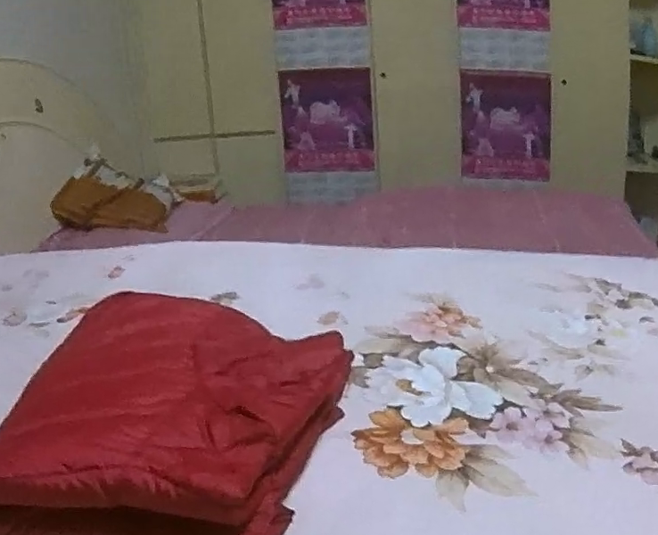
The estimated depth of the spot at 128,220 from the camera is 2.06 meters.
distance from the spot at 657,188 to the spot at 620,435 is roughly 2.90 meters
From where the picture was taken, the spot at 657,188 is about 2.99 meters away.
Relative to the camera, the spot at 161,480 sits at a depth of 0.38 meters.
